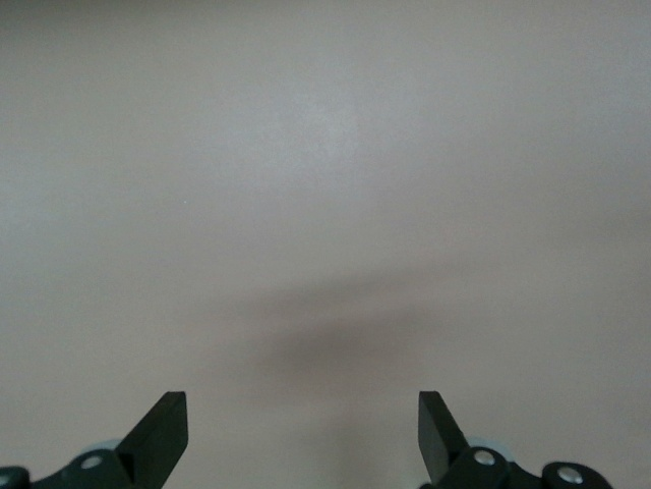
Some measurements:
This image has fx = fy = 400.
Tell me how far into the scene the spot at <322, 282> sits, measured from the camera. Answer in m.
0.595
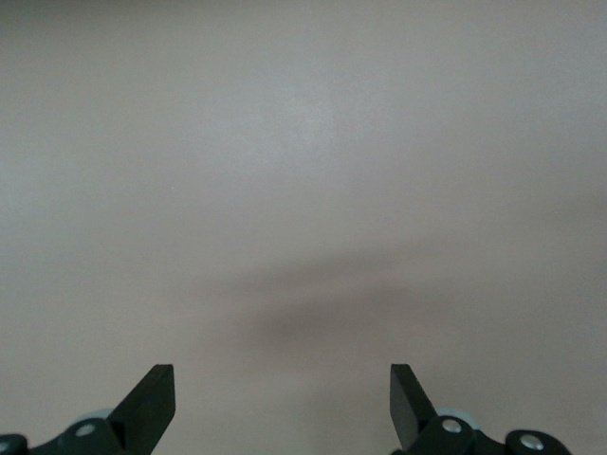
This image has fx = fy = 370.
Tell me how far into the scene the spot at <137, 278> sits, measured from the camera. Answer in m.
0.604
